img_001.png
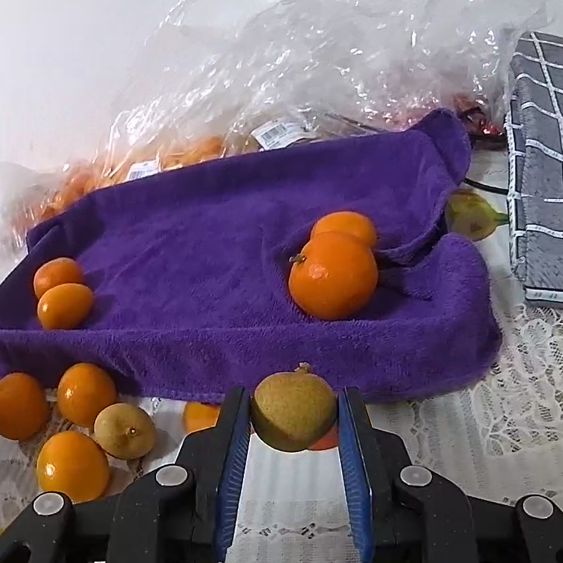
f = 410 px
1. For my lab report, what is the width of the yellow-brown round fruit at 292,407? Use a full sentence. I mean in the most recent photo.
The real width of the yellow-brown round fruit at 292,407 is roughly 1.0 inches.
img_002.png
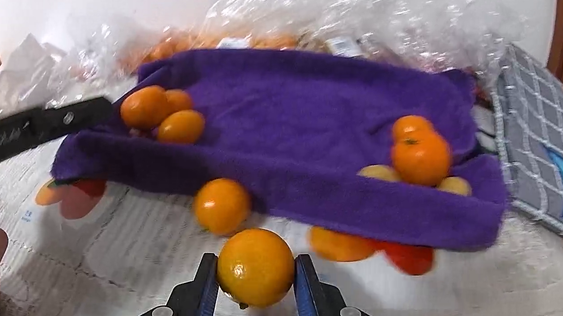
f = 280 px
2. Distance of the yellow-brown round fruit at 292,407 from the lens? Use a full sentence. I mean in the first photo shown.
In camera coordinates, the yellow-brown round fruit at 292,407 has a depth of 4.2 inches.
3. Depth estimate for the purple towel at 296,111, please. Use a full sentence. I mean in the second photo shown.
Looking through the camera, the purple towel at 296,111 is about 9.9 inches away.
